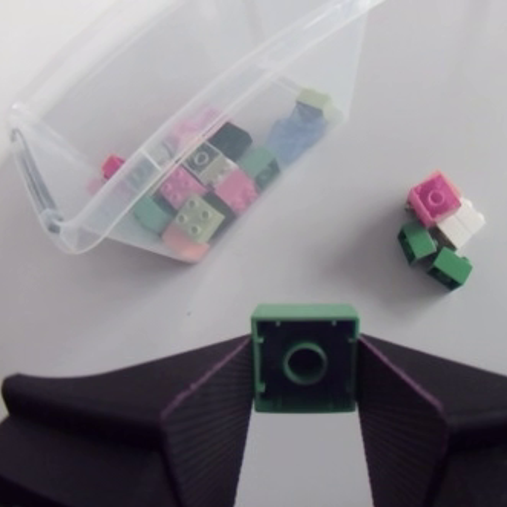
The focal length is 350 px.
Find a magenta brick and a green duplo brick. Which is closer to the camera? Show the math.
Magenta brick: at (432, 198), depth ≈ 26.8 cm
Green duplo brick: at (307, 334), depth ≈ 9.6 cm
Depths: 9.6 < 26.8
Answer: green duplo brick
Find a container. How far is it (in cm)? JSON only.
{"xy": [157, 98], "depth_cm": 31.0}
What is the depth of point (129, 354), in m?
0.306
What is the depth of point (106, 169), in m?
0.303
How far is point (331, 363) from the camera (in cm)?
9.6
